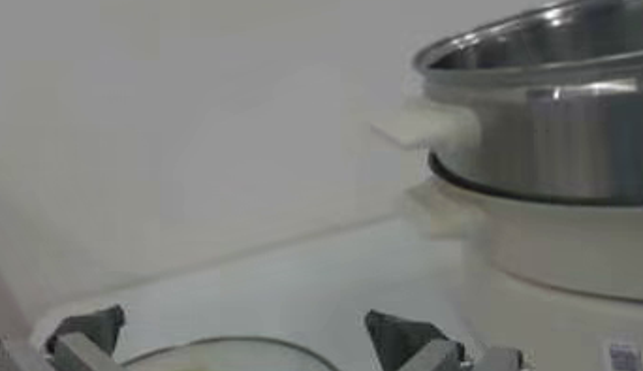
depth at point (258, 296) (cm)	65.1
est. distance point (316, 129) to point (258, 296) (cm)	20.9
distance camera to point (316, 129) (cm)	73.4
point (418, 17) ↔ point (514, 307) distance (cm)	41.5
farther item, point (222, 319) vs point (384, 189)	point (384, 189)
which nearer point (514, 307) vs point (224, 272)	point (514, 307)
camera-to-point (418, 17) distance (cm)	72.3
